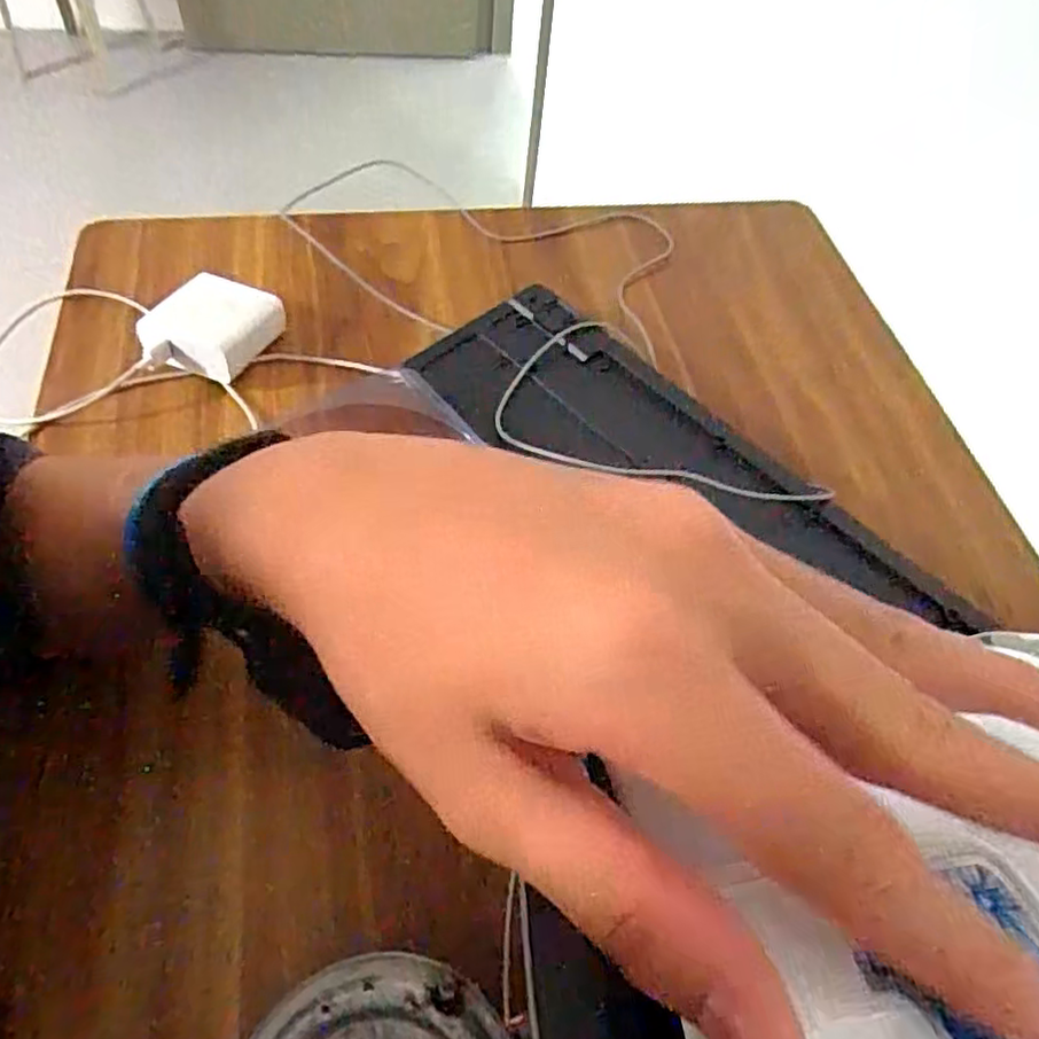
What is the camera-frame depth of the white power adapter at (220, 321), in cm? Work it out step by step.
Edge pixels: (148, 311), (271, 344)
Physical span across the line of sight ≈ 8.4 cm
Span in the image = √((271 − 148)² + (344 − 311)²) = 127 px
Focal length ≈ 740 px
Depth = focal length × physical span ÷ span in the image = 740 × 8.4 ÷ 127 = 48.9 cm
